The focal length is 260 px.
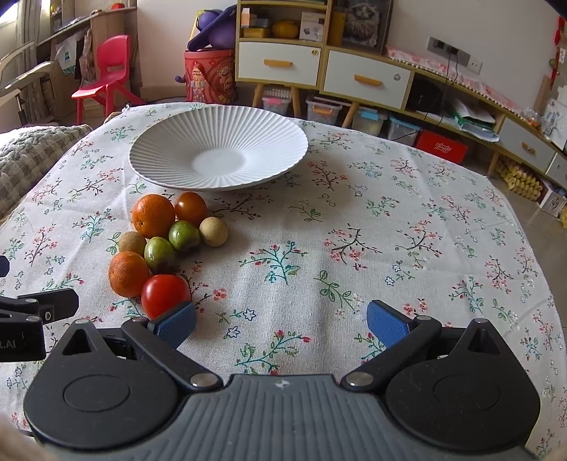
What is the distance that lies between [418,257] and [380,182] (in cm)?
12.9

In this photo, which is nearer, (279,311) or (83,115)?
(279,311)

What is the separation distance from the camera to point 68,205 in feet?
0.78

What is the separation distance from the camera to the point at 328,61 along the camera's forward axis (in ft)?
2.94

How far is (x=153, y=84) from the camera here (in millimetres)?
1328

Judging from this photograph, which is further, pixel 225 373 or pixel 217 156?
pixel 217 156

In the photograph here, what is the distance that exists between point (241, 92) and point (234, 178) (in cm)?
118.1

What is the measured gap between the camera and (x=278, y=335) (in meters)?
0.18

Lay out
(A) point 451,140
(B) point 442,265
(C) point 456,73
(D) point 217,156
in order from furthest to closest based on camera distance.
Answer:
(A) point 451,140 → (C) point 456,73 → (D) point 217,156 → (B) point 442,265

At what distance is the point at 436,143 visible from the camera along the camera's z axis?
3.526ft

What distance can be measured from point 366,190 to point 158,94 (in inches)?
63.82

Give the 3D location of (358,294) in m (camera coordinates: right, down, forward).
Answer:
(0.063, 0.044, 0.208)

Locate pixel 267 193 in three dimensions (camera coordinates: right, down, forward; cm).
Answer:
(-1.5, -5.1, 27.9)

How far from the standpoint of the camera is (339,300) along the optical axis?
7.95 inches

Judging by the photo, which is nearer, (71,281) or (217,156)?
(71,281)

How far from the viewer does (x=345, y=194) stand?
0.972 feet

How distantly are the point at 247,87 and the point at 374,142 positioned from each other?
1.03m

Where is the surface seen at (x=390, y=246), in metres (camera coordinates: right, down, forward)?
(0.108, 0.005, 0.246)

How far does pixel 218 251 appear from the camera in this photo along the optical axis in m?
0.22

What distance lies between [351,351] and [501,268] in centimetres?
23.6

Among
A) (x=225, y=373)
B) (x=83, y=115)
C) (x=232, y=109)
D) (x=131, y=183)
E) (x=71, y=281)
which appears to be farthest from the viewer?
(x=83, y=115)

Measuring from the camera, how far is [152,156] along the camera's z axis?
0.27 m

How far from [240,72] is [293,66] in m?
0.24
